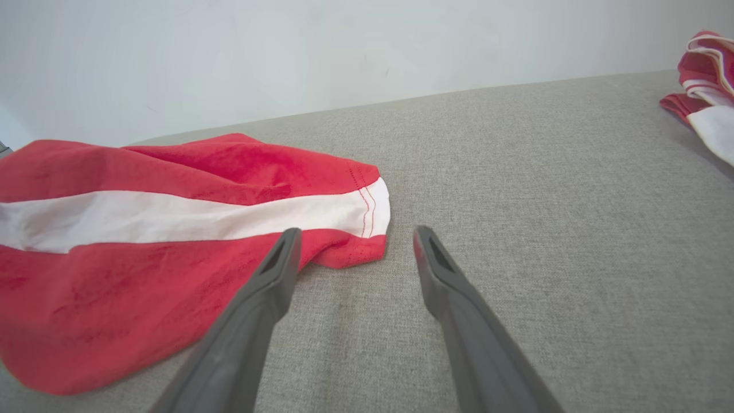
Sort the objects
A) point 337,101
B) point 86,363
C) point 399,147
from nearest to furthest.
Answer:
1. point 86,363
2. point 399,147
3. point 337,101

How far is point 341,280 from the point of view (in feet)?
0.52

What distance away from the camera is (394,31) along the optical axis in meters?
0.48

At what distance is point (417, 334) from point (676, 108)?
0.934ft

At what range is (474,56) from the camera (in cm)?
48.1

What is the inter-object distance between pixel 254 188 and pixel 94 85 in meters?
0.83

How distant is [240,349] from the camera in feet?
0.21

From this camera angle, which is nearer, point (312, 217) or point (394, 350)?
point (394, 350)

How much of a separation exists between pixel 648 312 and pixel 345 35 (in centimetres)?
56.7

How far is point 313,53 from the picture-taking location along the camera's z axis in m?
0.53

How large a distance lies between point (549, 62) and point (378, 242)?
0.52 meters

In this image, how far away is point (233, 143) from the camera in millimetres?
202

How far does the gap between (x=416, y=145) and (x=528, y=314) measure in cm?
16.8

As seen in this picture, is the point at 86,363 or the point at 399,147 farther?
the point at 399,147

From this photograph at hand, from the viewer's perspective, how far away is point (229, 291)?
0.15 m

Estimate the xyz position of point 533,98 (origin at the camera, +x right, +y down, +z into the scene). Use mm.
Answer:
(169, -134, 285)

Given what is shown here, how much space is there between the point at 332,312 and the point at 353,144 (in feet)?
0.58

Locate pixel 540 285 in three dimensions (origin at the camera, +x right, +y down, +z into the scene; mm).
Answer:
(84, 28, 136)

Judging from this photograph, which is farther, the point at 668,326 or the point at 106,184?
the point at 106,184

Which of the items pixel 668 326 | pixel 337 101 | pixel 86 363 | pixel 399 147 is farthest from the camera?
pixel 337 101

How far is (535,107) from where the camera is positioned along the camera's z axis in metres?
0.27

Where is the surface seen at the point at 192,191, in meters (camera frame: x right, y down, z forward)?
(-0.108, -0.023, 0.170)

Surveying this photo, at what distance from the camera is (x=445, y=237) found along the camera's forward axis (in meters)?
0.17
